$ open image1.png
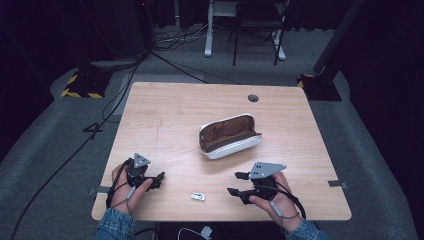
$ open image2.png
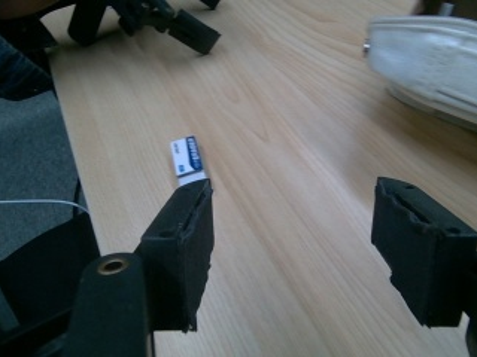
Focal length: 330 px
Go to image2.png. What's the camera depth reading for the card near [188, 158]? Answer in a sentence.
Looking through the camera, the card near [188, 158] is about 8.4in away.
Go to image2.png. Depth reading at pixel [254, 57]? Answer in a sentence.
Looking through the camera, pixel [254, 57] is about 11.4in away.
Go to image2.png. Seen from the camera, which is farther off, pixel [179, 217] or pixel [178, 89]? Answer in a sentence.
Of pixel [179, 217] and pixel [178, 89], the one farther from the camera is pixel [178, 89].
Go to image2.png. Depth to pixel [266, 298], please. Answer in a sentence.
The distance between the lens and pixel [266, 298] is 6.5in.
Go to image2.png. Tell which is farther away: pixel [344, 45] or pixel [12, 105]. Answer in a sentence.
Looking at pixel [344, 45] and pixel [12, 105], the one further back is pixel [12, 105].
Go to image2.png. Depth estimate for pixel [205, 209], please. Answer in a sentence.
The z-distance from the camera to pixel [205, 209] is 3.6in.
